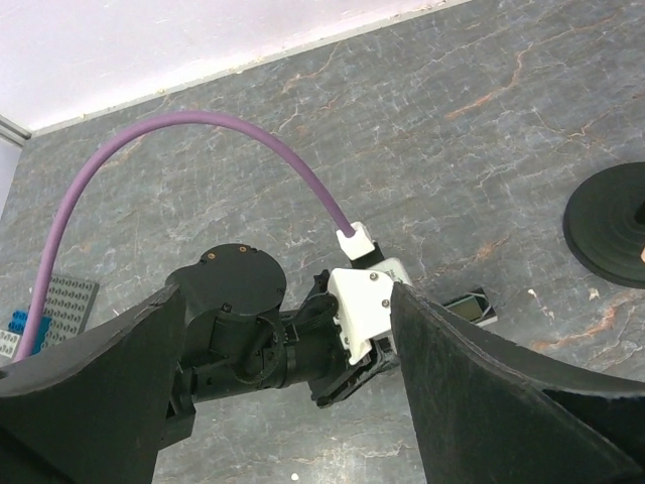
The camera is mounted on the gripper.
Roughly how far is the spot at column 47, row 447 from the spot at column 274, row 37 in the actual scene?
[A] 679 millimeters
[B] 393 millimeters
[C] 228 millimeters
[A] 679 millimeters
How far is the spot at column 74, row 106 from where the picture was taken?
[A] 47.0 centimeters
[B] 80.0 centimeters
[B] 80.0 centimeters
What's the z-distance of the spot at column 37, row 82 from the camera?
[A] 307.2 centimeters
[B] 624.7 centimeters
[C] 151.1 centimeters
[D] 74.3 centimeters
[D] 74.3 centimeters
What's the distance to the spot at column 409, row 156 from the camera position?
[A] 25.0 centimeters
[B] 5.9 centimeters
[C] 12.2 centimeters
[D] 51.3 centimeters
[D] 51.3 centimeters
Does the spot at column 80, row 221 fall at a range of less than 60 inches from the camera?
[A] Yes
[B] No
[A] Yes
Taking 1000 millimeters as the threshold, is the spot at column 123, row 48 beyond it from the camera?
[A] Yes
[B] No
[B] No
